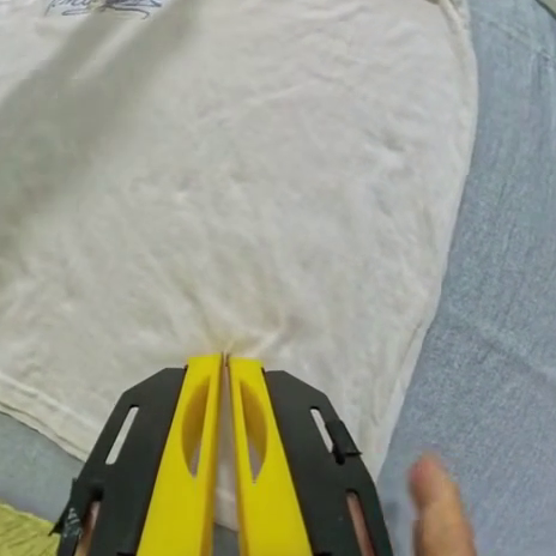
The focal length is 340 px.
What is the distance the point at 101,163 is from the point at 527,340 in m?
0.32

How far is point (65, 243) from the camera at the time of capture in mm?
199

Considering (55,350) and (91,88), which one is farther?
(91,88)

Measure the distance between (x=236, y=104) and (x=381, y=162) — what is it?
10.2 cm

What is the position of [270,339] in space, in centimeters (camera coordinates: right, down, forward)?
(-0.4, 3.5, 19.2)

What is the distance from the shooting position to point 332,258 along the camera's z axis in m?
0.20

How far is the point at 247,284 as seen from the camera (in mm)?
198

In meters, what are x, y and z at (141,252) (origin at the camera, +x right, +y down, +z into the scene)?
(-0.083, -0.019, 0.200)

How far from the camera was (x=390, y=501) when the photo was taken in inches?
7.01

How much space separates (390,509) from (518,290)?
0.575 feet

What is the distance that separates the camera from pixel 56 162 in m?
0.21

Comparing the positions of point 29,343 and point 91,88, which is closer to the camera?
point 29,343

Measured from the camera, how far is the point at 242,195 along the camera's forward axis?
208mm

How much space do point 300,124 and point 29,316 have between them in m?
0.22

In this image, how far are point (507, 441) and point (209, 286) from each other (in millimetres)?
231

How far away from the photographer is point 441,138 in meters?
0.22

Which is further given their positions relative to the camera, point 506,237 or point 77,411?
point 506,237

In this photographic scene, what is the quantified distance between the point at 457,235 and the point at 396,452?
14.6 cm

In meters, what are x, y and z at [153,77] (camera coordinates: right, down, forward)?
(-0.085, -0.156, 0.226)

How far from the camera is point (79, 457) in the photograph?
172 mm

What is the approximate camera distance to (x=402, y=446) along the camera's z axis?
18.6cm
